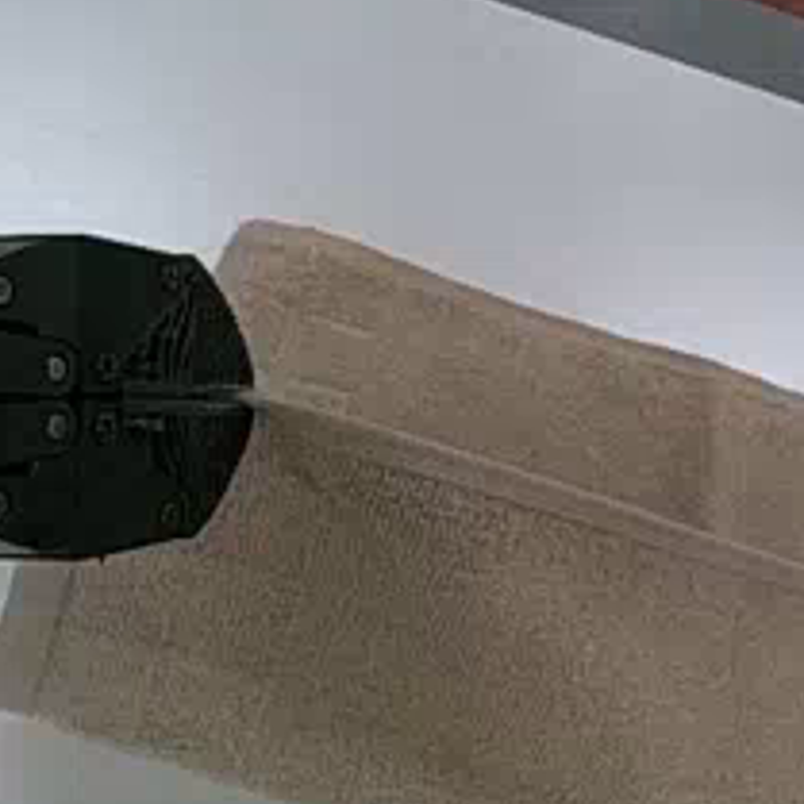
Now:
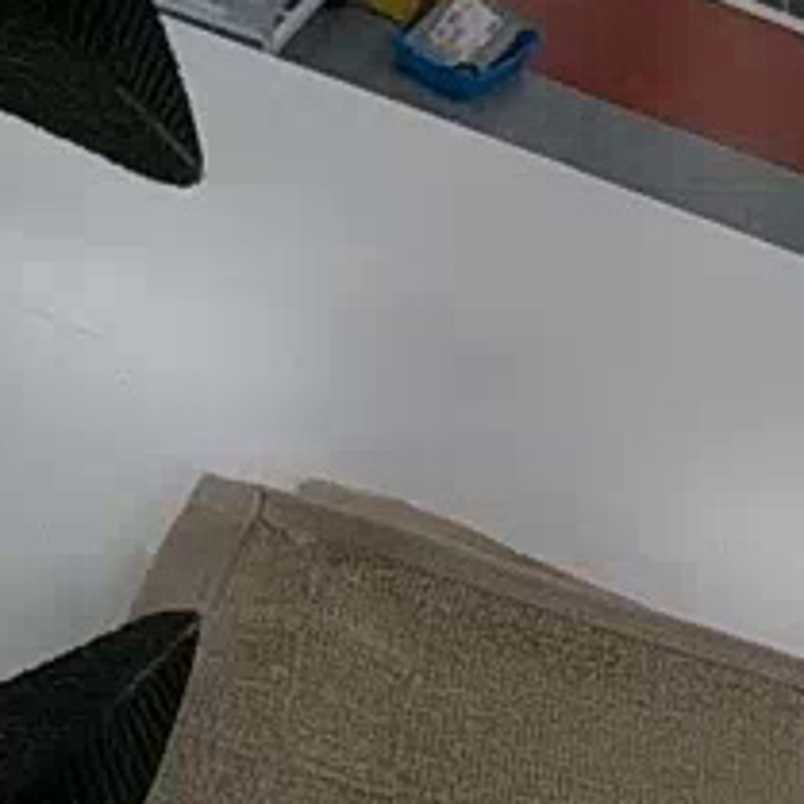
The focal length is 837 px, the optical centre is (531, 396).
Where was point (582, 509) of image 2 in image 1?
[503, 246]
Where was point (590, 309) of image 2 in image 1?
[494, 105]
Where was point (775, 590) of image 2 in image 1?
[639, 291]
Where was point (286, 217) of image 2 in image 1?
[249, 45]
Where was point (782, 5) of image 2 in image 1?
out of view
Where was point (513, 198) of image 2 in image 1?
[424, 18]
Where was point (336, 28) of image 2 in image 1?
out of view
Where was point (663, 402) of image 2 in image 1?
[554, 170]
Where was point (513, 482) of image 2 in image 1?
[452, 231]
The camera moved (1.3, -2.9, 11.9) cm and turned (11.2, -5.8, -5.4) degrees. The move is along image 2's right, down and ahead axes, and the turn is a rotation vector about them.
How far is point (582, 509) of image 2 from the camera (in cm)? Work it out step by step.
Same point in image 1: (503, 246)
Lens distortion: small
With the camera's turn undone = (503, 246) rotated by (-11.2, 5.8, 5.4) degrees = (594, 413)
Shift in y = 413 - 509 = -96 px
Pixels from centre = 413 - 396 = 17 px
Depth = (focal length * move down - pixels from centre * move ahead) / shift = (837 * (-2.9) - 17 * 11.9) / (-96) = (-2427.3 - 202.3) / (-96) = -2629.6 / (-96) = 27.4 cm
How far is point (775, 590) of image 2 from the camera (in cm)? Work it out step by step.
Same point in image 1: (639, 291)
Lens distortion: small
With the camera's turn undone = (639, 291) rotated by (-11.2, 5.8, 5.4) degrees = (728, 470)
Shift in y = 470 - 590 = -120 px
Pixels from centre = 470 - 396 = 74 px
Depth = (focal length * move down - pixels from centre * move ahead) / shift = (837 * (-2.9) - 74 * 11.9) / (-120) = (-2427.3 - 880.6) / (-120) = -3307.9 / (-120) = 27.6 cm
